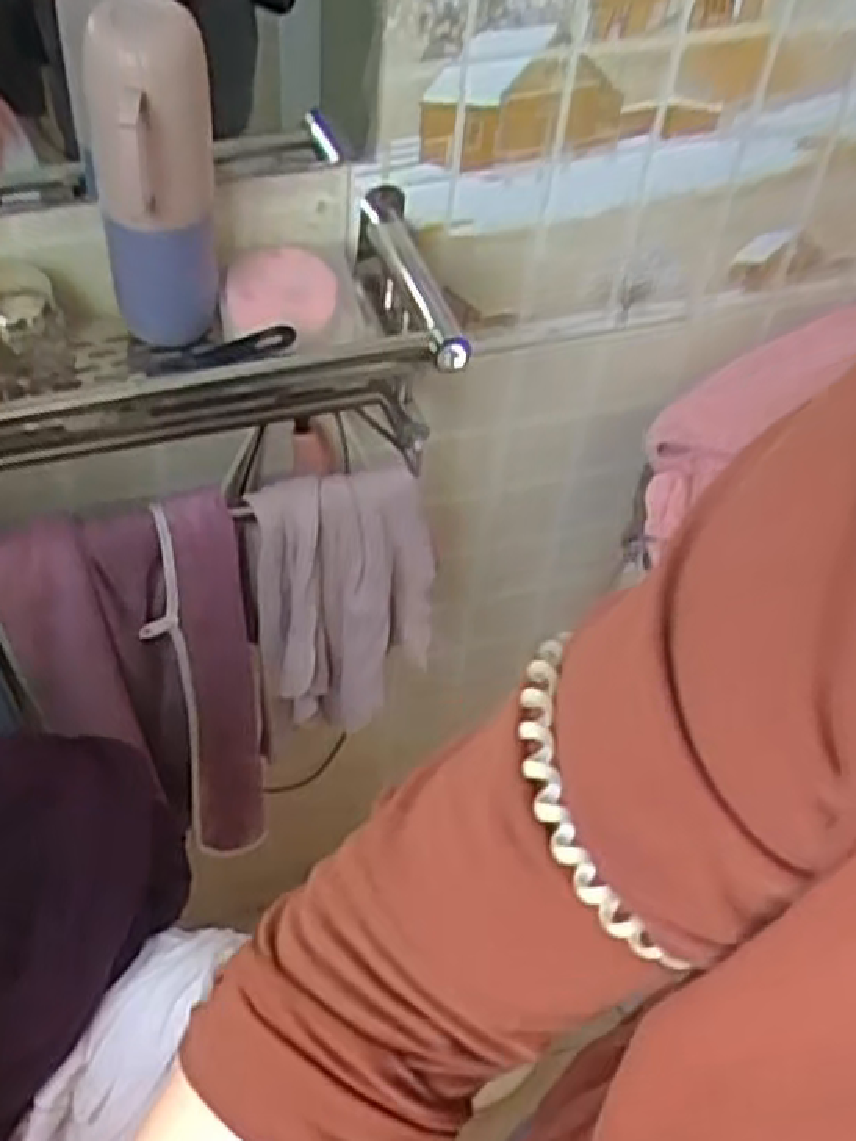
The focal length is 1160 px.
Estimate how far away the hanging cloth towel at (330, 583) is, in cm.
91.2
